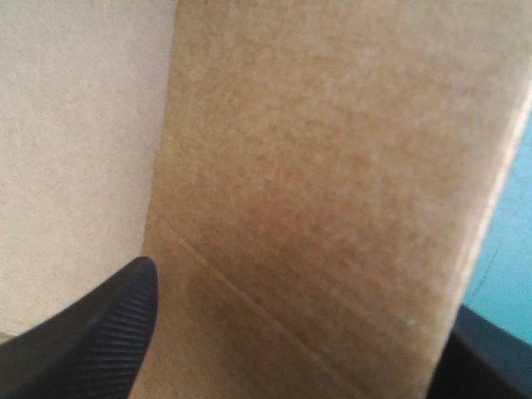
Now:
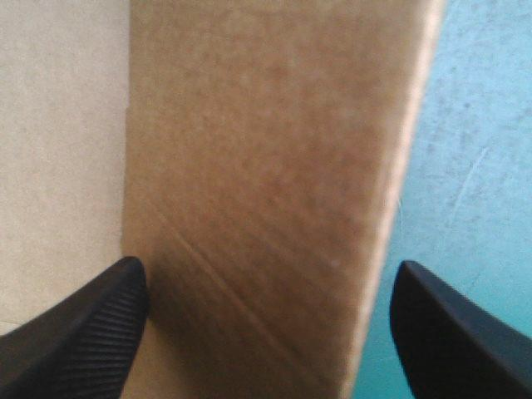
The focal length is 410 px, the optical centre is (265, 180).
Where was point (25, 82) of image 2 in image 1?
[71, 94]
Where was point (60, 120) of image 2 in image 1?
[103, 127]
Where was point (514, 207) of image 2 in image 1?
[525, 187]
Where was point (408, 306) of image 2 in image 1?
on the gripper
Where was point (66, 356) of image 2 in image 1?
on the gripper
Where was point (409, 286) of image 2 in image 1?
on the gripper
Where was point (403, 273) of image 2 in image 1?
on the gripper
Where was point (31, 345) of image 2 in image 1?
on the gripper
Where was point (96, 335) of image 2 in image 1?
on the gripper
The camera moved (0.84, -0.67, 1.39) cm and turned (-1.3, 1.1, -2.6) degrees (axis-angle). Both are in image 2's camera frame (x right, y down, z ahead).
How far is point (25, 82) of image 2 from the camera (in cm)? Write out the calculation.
In image 1: (71, 94)
Lens distortion: small
Corrected for the turn = (71, 94) rotated by (1.3, -1.1, 2.6) degrees = (65, 74)
Parallax in x = 65 − 25 = 40 px
Pixels from centre = 65 − 265 = -200 px
Depth = (focal length × move right − pixels from centre × move ahead) / parallax = (410 × 0.84 − (-200) × 1.39) / 40 = (344.4 − (-278)) / 40 = 622.4 / 40 = 15.6 cm
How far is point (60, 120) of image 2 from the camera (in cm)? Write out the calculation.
In image 1: (103, 127)
Lens distortion: small
Corrected for the turn = (103, 127) rotated by (1.3, -1.1, 2.6) degrees = (96, 109)
Parallax in x = 96 − 60 = 36 px
Pixels from centre = 96 − 265 = -169 px
Depth = (focal length × move right − pixels from centre × move ahead) / parallax = (410 × 0.84 − (-169) × 1.39) / 36 = (344.4 − (-234.91)) / 36 = 579.31 / 36 = 16.1 cm
